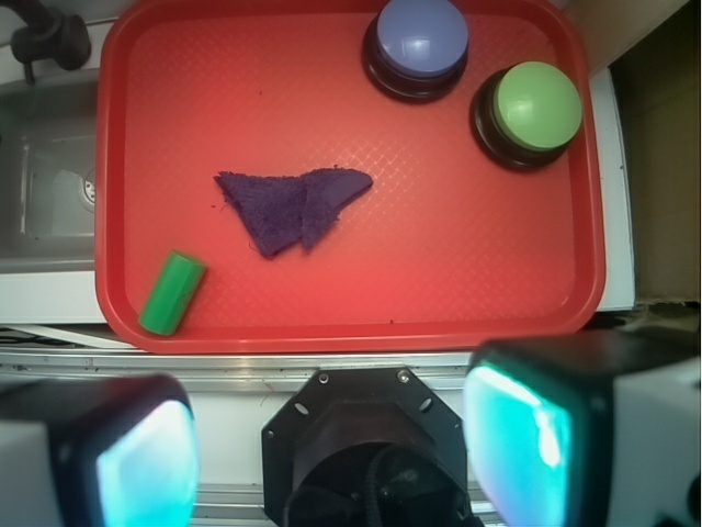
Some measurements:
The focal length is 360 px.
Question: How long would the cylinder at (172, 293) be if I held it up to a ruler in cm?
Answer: 6.3 cm

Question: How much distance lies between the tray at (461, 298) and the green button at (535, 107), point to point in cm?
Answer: 15.8 cm

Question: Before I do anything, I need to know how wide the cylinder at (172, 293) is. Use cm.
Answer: 2.8 cm

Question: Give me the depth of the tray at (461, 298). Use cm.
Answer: 29.2 cm

